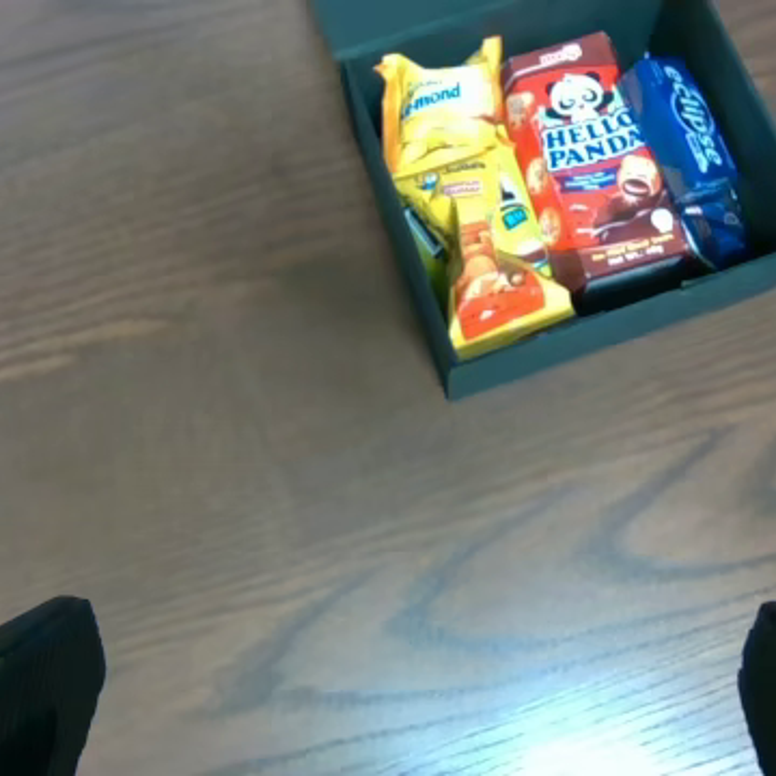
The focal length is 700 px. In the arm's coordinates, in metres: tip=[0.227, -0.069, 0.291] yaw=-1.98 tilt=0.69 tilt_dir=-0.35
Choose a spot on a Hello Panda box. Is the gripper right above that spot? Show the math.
Hello Panda box: at (598, 184)
Where the gripper would land: (436, 574)
Offset right in the picture ≈ 0.087 m
Offset up in the picture ≈ 0.208 m
Picture right, in the arm's axes = (cos(yaw), sin(yaw)) = (cos(-1.98), sin(-1.98)) = (-0.398, -0.917)
Picture up, in the arm's axes = (-sin(yaw), cos(yaw)) = (0.917, -0.398)
Move = offset right * picture right + offset up * picture up = 0.087 * (-0.398, -0.917) + 0.208 * (0.917, -0.398) = (0.156, -0.163) m
Target = tip + move = (0.227, -0.069) + (0.156, -0.163) = (0.383, -0.232) m
Length of the move = sqrt(0.156^2 + (-0.163)^2) = 0.226 m
Lined up (within 0.02 m)? 0.226 >= 0.02, so no
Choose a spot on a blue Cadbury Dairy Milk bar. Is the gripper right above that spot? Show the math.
Blue Cadbury Dairy Milk bar: at (660, 93)
Where the gripper would land: (436, 574)
Offset right in the picture ≈ 0.120 m
Offset up in the picture ≈ 0.254 m
Picture right, in the arm's axes = (cos(yaw), sin(yaw)) = (cos(-1.98), sin(-1.98)) = (-0.398, -0.917)
Picture up, in the arm's axes = (-sin(yaw), cos(yaw)) = (0.917, -0.398)
Move = offset right * picture right + offset up * picture up = 0.120 * (-0.398, -0.917) + 0.254 * (0.917, -0.398) = (0.185, -0.211) m
Target = tip + move = (0.227, -0.069) + (0.185, -0.211) = (0.412, -0.280) m
Length of the move = sqrt(0.185^2 + (-0.211)^2) = 0.281 m
Lined up (within 0.02 m)? 0.281 >= 0.02, so no
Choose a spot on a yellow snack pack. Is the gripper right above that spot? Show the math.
Yellow snack pack: at (440, 104)
Where the gripper would land: (436, 574)
Offset right in the picture ≈ 0.002 m
Offset up in the picture ≈ 0.250 m
Picture right, in the arm's axes = (cos(yaw), sin(yaw)) = (cos(-1.98), sin(-1.98)) = (-0.398, -0.917)
Picture up, in the arm's axes = (-sin(yaw), cos(yaw)) = (0.917, -0.398)
Move = offset right * picture right + offset up * picture up = 0.002 * (-0.398, -0.917) + 0.250 * (0.917, -0.398) = (0.228, -0.101) m
Target = tip + move = (0.227, -0.069) + (0.228, -0.101) = (0.455, -0.170) m
Length of the move = sqrt(0.228^2 + (-0.101)^2) = 0.249 m
Lined up (within 0.02 m)? 0.249 >= 0.02, so no
